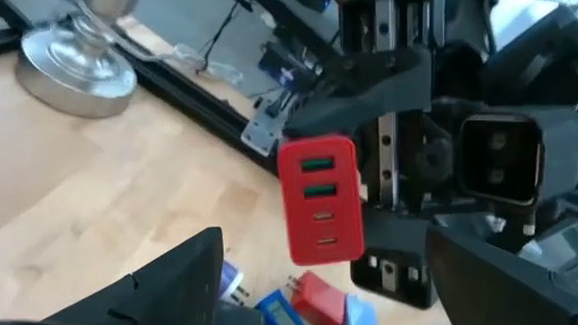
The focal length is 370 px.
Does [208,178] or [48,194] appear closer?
[48,194]

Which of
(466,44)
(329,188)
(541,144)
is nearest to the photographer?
(329,188)

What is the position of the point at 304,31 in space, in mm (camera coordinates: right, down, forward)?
(38, -314, 894)

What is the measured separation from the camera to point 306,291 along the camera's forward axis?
396mm

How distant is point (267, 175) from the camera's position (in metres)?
0.565

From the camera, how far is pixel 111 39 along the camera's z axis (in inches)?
16.71

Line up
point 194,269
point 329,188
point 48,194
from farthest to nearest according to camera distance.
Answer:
point 48,194
point 329,188
point 194,269

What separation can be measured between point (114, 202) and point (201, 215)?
0.097 m

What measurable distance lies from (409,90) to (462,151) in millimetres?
54

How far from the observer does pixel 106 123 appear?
43.9 centimetres

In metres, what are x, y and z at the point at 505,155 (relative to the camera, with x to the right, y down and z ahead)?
(0.110, -0.004, 0.185)

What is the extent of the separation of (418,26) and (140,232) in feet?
0.998

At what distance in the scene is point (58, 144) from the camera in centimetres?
37.7

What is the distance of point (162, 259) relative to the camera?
8.3cm

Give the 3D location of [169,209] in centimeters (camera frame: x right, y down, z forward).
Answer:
(-13.1, 5.2, 40.3)

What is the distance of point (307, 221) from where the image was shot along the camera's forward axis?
0.435 feet

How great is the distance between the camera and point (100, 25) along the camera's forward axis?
406 millimetres

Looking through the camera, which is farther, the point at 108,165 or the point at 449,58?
the point at 108,165

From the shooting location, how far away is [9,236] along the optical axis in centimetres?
28.6

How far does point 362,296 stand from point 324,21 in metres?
0.712

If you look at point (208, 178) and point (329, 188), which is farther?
point (208, 178)

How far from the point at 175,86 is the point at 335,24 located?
57.2 cm

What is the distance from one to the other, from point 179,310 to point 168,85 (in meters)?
0.517
